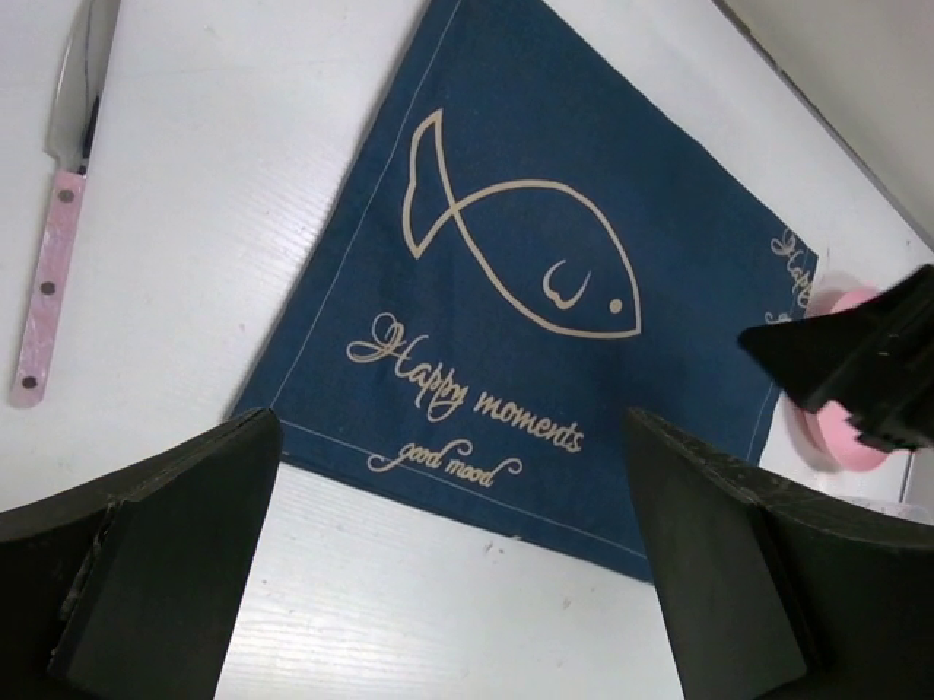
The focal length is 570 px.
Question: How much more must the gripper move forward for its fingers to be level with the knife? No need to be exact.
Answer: 178 mm

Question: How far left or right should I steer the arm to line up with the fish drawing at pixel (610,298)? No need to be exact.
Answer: 117 mm right

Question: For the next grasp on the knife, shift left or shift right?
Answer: Left

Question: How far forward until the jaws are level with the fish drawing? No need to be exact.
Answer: 239 mm

